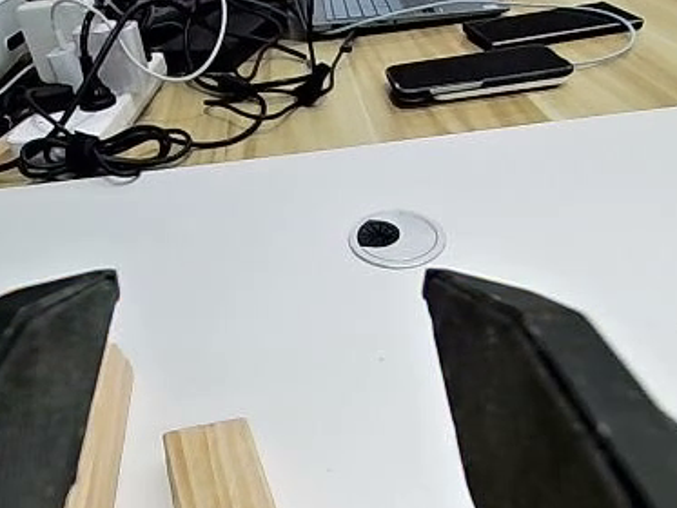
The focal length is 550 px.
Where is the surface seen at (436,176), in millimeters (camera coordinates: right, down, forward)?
(69, -56, 408)

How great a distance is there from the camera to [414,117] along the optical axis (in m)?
0.51

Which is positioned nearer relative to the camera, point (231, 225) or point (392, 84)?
point (231, 225)

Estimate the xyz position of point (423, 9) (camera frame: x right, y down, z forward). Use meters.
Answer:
(0.107, -0.313, 0.725)

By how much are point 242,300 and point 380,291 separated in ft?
0.26

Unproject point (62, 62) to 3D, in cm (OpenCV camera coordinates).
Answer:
(-26.9, -18.8, 50.9)

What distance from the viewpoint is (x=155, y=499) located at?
221 millimetres

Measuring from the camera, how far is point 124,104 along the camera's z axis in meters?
0.51

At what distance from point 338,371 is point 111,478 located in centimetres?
11.3

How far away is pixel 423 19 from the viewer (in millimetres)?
713

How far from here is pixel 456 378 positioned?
91 mm

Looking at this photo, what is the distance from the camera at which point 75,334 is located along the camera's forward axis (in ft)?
0.26

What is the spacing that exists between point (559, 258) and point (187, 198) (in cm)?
25.2

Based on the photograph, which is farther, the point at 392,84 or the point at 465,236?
the point at 392,84

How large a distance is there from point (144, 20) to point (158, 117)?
0.17 meters

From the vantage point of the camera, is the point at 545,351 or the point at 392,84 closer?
the point at 545,351

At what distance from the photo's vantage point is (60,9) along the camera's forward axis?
1.684 ft

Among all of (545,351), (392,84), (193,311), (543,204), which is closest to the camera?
(545,351)

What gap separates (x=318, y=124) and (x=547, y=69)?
0.710 ft

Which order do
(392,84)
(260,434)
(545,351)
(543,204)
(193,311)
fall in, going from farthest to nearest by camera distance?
(392,84), (543,204), (193,311), (260,434), (545,351)

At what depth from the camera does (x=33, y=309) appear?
2.72 inches

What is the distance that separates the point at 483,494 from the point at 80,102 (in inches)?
20.32

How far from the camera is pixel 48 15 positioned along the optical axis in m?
0.52
